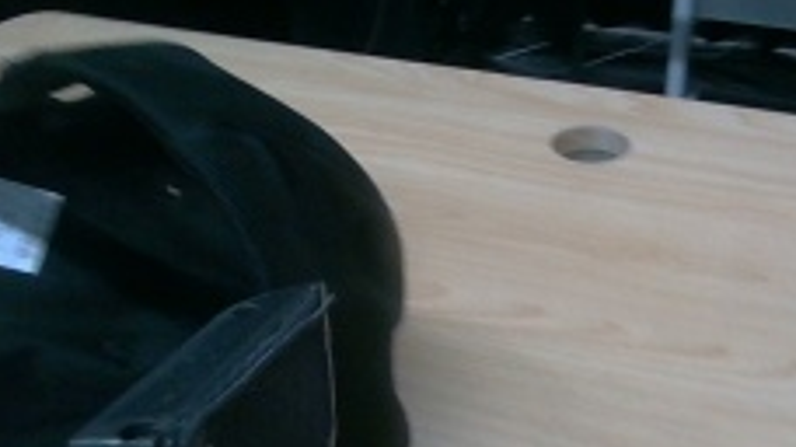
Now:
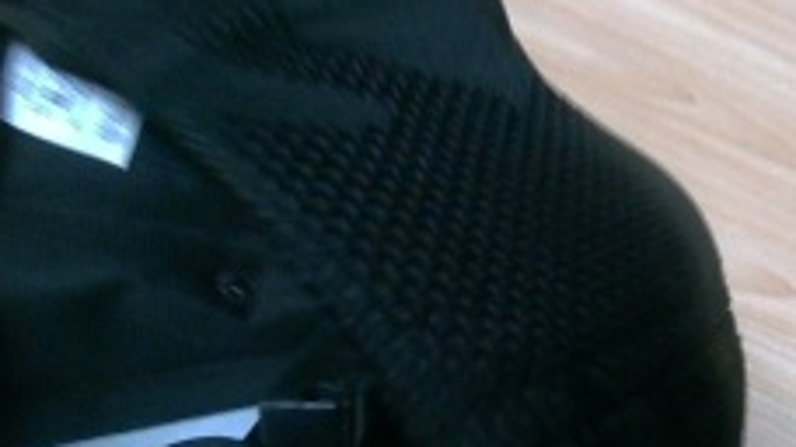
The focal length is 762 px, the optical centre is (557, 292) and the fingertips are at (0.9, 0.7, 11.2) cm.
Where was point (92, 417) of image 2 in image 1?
out of view
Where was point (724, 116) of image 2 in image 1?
[485, 222]
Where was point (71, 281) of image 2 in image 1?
out of view
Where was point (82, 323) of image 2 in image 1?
[4, 378]
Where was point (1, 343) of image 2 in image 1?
out of view
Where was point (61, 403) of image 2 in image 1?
out of view
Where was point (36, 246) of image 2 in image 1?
out of view
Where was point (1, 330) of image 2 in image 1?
out of view
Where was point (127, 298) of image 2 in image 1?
[38, 360]
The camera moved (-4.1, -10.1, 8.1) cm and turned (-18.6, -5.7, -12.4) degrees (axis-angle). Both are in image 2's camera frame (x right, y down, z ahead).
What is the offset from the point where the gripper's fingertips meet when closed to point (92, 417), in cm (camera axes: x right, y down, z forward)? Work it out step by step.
Same point in image 1: out of view, so can't triangulate
Depth by eye: about 19.7 cm
Right of the camera = (x - centre x) * depth / focal length = (92 - 557) * 19.7 / 762 = -12.0 cm
Down from the camera = (y - centre y) * depth / focal length = (417 - 292) * 19.7 / 762 = 3.2 cm
From the fingertips = (right, down, depth) - fingertips = (-12.0, 3.2, 19.7) - (0.9, 0.7, 11.2) = (-12.9, 2.5, 8.5) cm
Is that point where the fingertips would close? no
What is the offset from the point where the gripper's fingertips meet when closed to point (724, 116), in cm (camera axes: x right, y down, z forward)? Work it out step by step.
Same point in image 1: (485, 222)
Lens distortion: small
Corrected for the turn = (485, 222) rotated by (18.6, 5.7, 12.4) degrees = (605, -49)
Disparity in y = -49 - 116 = -165 px
Pixels from centre = -49 - 292 = -341 px
Depth = (focal length * move down - pixels from centre * move ahead) / disparity = (762 * (-10.1) - (-341) * 8.1) / (-165) = (-7696.2 - (-2762.1)) / (-165) = -4934.1 / (-165) = 29.9 cm
Right of the camera = (x - centre x) * depth / focal length = (724 - 557) * 29.9 / 762 = 6.6 cm
Down from the camera = (y - centre y) * depth / focal length = (116 - 292) * 29.9 / 762 = -6.9 cm
From the fingertips = (right, down, depth) - fingertips = (6.6, -6.9, 29.9) - (0.9, 0.7, 11.2) = (5.7, -7.6, 18.7) cm
Is that point where the fingertips would close? no
